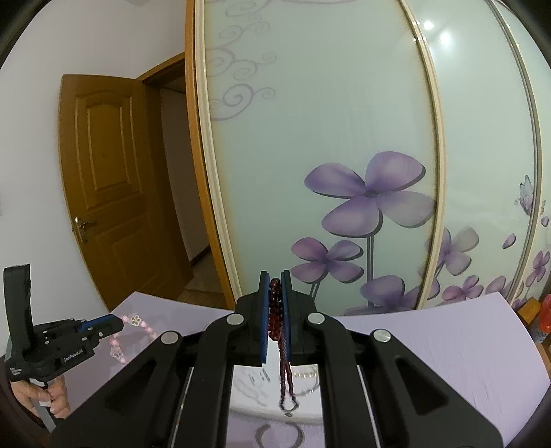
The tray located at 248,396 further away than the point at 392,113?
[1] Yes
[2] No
2

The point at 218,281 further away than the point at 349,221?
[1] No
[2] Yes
2

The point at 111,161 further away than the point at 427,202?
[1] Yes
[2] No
1

